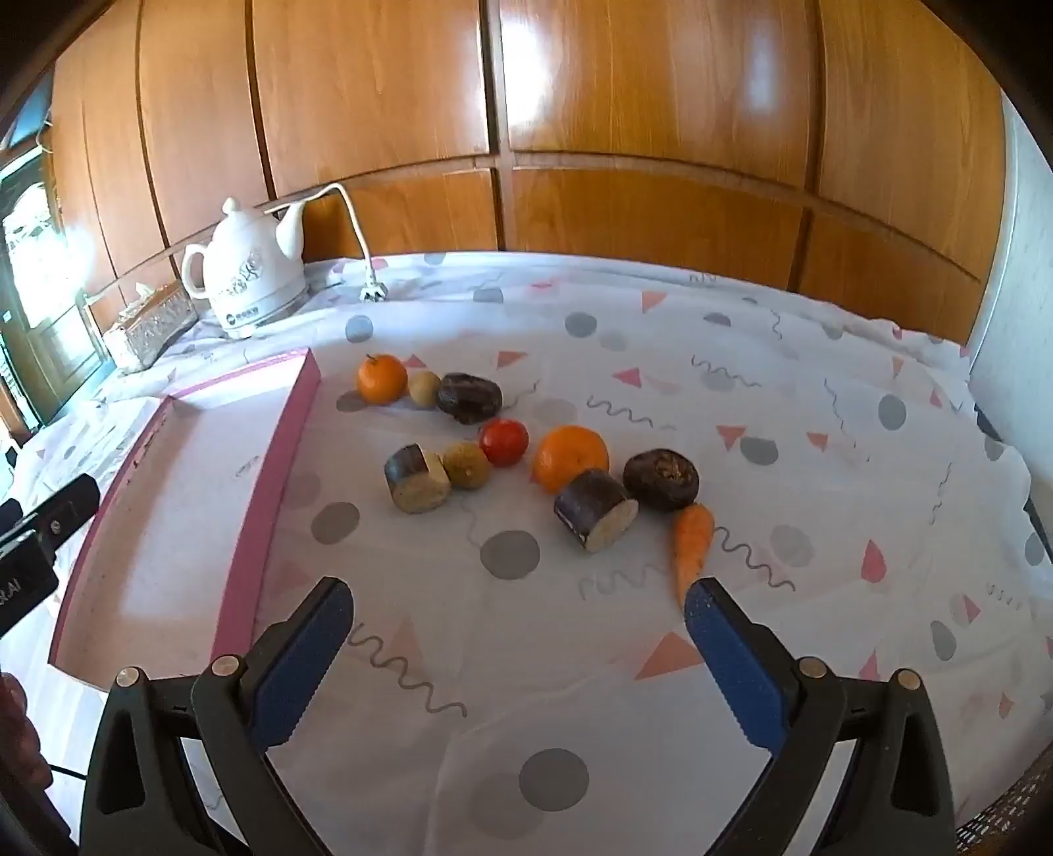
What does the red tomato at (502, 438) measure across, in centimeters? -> About 2.6 centimeters.
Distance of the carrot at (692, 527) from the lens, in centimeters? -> About 17.2 centimeters.
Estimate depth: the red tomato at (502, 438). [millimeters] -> About 207 millimeters.
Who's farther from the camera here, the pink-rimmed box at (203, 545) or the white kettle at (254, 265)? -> The white kettle.
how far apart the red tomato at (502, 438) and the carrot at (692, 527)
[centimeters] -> About 10.4 centimeters.
